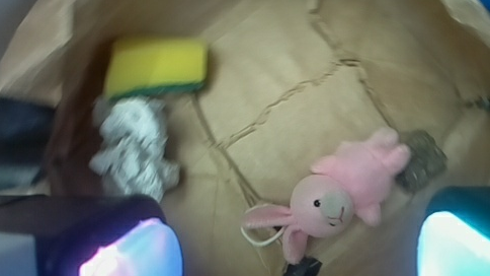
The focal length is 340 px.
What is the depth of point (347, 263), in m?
0.208
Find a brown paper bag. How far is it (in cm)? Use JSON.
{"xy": [71, 3], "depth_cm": 13.4}
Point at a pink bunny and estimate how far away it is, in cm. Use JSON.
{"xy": [338, 199], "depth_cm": 18.3}
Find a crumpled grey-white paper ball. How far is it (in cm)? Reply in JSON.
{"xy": [133, 145], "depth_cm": 17.7}
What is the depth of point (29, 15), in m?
0.133
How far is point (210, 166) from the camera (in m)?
0.218
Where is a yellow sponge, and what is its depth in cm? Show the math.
Location: (157, 65)
Edges: (106, 71), (207, 62)
Size in pixels = √((207 - 106)² + (71 - 62)²) = 101 px
Physical size ≈ 5.8 cm
Distance = focal length · physical size / size in pixels = 340 · 5.8 / 101 = 19.5 cm
